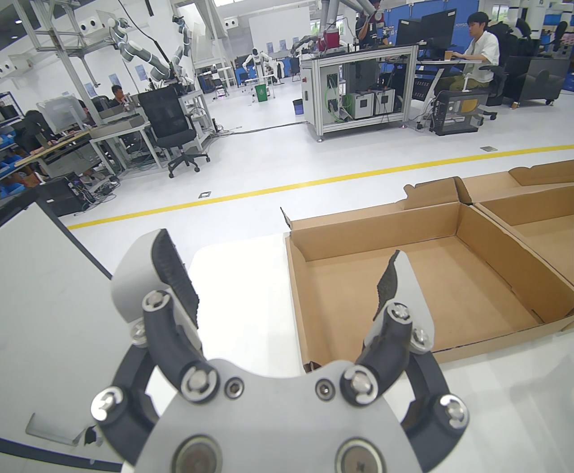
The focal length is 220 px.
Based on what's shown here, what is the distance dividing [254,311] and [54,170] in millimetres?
3754

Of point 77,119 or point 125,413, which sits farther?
point 77,119

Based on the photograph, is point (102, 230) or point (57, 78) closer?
point (102, 230)

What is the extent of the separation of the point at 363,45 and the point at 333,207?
8.650ft

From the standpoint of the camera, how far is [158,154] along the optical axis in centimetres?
332.2

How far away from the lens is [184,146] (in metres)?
3.126

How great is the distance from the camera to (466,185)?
55.1 centimetres

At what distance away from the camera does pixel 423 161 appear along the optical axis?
2018mm

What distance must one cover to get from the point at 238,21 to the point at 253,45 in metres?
0.619

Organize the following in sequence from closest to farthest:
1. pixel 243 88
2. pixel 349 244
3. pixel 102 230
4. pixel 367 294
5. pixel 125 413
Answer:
pixel 125 413, pixel 367 294, pixel 349 244, pixel 102 230, pixel 243 88

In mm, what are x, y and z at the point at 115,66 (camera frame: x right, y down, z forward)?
(-2885, -3051, 3472)

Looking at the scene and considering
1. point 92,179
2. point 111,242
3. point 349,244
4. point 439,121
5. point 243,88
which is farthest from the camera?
point 243,88

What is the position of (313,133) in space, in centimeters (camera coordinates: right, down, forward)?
(49.3, -155.0, 309.6)

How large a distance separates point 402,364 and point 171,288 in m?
0.094

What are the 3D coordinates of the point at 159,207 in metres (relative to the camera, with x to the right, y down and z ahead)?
(-1.276, -0.344, 2.247)

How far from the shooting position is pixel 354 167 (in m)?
2.150

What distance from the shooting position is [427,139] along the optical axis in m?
2.367

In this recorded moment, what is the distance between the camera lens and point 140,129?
9.077ft

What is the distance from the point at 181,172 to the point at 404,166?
2.694 metres

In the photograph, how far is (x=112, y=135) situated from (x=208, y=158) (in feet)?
4.429

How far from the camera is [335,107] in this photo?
2.735m

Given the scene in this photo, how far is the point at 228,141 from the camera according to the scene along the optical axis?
3555 millimetres

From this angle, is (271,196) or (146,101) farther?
(146,101)
